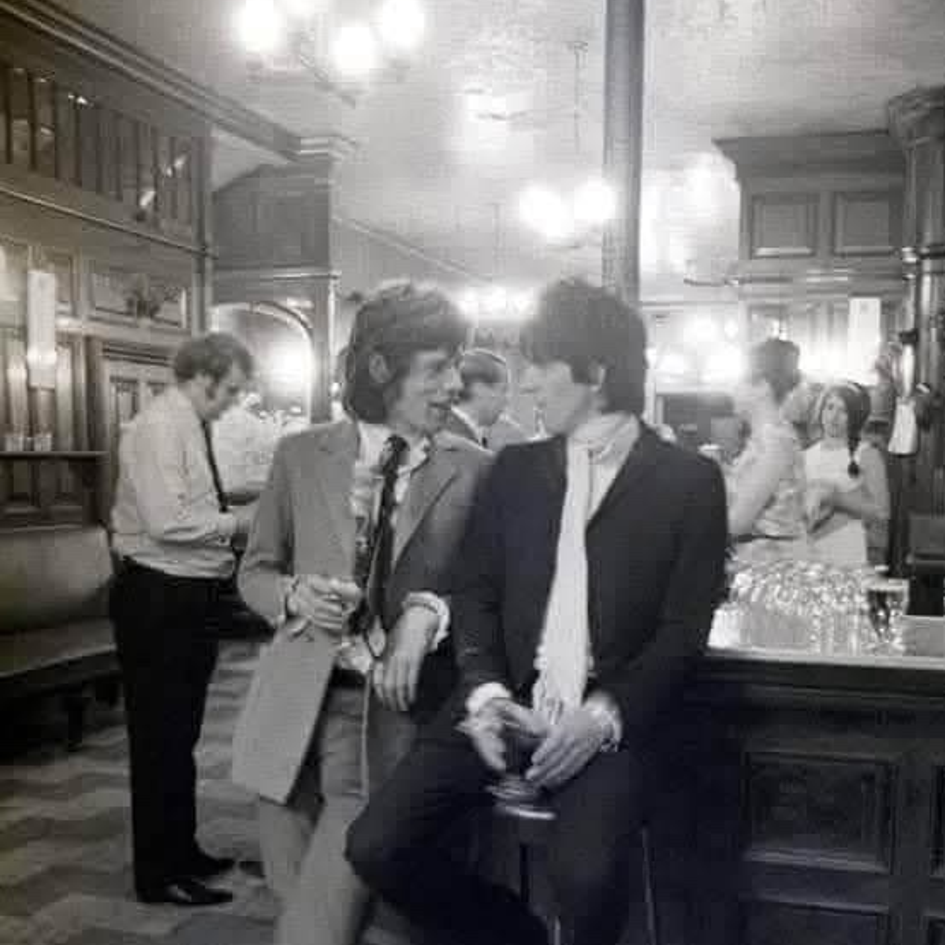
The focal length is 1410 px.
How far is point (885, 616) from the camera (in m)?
3.232
